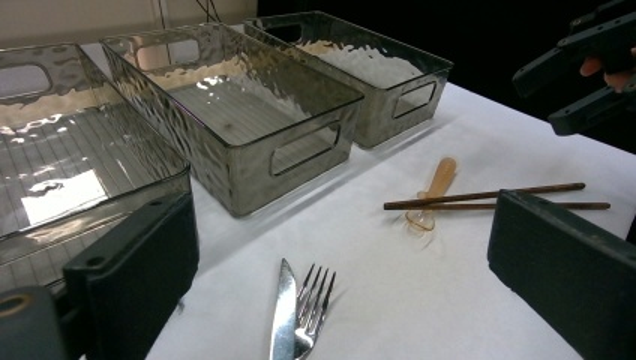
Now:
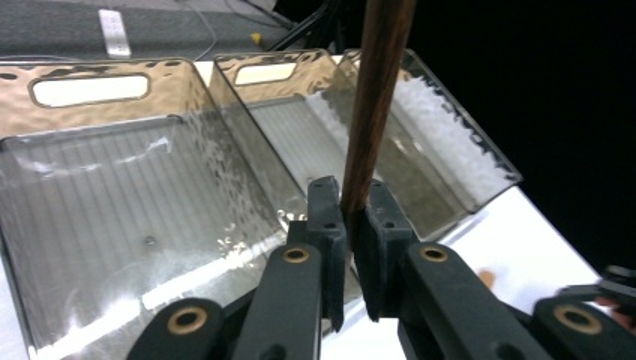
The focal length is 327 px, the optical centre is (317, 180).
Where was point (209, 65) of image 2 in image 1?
[98, 48]
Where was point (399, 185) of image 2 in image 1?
[314, 99]
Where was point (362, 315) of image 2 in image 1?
[288, 217]
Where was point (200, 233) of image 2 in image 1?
[103, 177]
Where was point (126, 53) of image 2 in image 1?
hidden
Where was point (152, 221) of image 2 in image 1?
[56, 176]
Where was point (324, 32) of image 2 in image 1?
hidden
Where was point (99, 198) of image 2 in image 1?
[5, 169]
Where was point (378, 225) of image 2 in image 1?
on the gripper
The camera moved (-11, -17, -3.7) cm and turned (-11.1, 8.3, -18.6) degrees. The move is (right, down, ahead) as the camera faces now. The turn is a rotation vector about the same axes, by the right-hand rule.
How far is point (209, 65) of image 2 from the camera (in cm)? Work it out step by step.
Same point in image 1: (98, 48)
Lens distortion: small
With the camera's turn undone = (98, 48) rotated by (11.1, -8.3, 18.6) degrees = (66, -147)
Parallax in y = -147 - 65 = -212 px
Pixels from centre = -147 - 180 = -327 px
Depth = (focal length × move down - pixels from centre × move ahead) / parallax = (327 × (-17) - (-327) × (-3.7)) / (-212) = (-5559 - 1209.9) / (-212) = -6768.9 / (-212) = 31.9 cm
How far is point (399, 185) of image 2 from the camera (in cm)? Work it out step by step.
Same point in image 1: (314, 99)
Lens distortion: small
With the camera's turn undone = (314, 99) rotated by (11.1, -8.3, 18.6) degrees = (304, 23)
Parallax in y = 23 - 185 = -162 px
Pixels from centre = 23 - 180 = -157 px
Depth = (focal length × move down - pixels from centre × move ahead) / parallax = (327 × (-17) - (-157) × (-3.7)) / (-162) = (-5559 - 580.9) / (-162) = -6139.9 / (-162) = 37.9 cm
